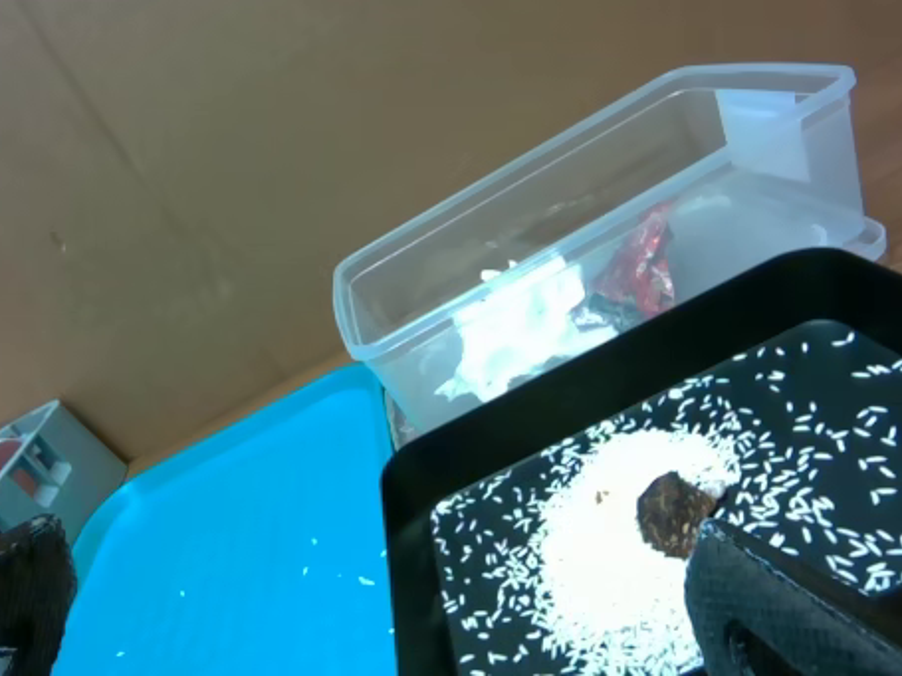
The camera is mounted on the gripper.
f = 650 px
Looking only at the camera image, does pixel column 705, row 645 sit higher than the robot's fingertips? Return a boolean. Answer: false
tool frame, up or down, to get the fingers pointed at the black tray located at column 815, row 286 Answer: down
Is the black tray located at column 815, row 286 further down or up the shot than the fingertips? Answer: up
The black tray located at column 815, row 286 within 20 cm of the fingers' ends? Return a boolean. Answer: false
